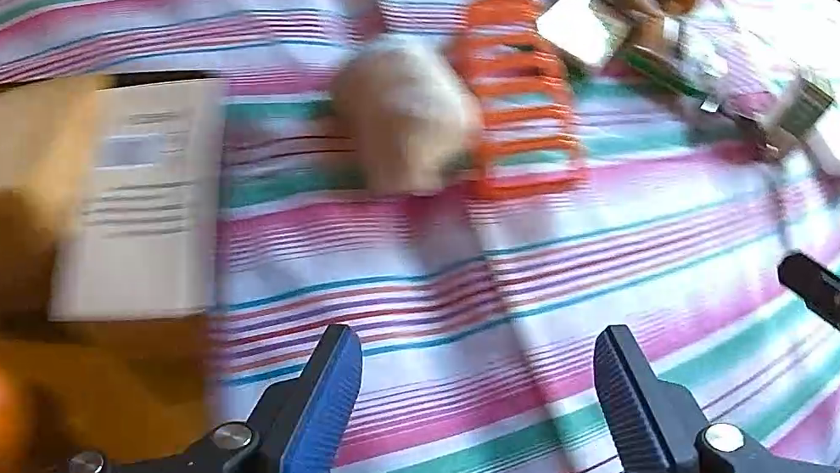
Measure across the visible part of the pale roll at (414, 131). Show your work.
True span ≈ 7.8 cm
Edges: (373, 40), (441, 189)
Span in the image = √((441 − 373)² + (189 − 40)²) = 164 px
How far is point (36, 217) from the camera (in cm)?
12.2
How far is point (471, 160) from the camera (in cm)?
24.7
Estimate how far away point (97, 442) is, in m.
0.14
